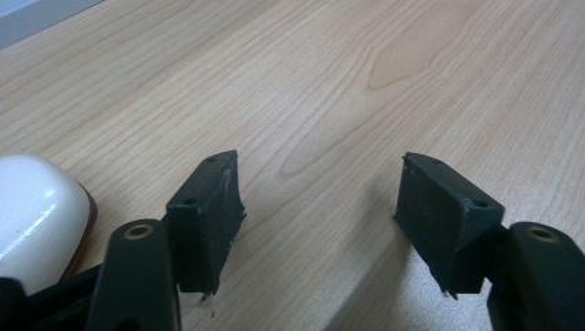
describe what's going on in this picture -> two dark gripper fingers reach in from the bottom, open with nothing held between them. below them is a pale, grainy surface, and a shiny white rounded thing with a brownish underside pokes in at the left.
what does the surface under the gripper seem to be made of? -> it looks like light wood or a wood-look laminate.
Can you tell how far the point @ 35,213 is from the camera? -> about 80 millimetres
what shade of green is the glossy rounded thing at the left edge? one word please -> white
